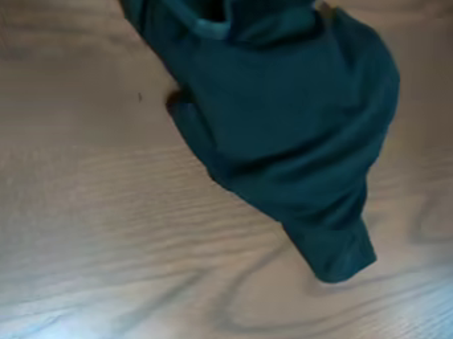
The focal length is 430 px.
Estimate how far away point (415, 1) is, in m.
0.445
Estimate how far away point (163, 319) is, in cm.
33.6
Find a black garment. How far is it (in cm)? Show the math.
Location: (282, 107)
Edge pixels: (198, 156), (371, 29)
Apparent size = sqrt((371 - 198)^2 + (156 - 29)^2) = 215 px
Physical size: about 17.2 cm
Distance from the camera = focal length * physical size / apparent size = 430 * 17.2 / 215 = 34.4 cm
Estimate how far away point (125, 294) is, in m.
0.325
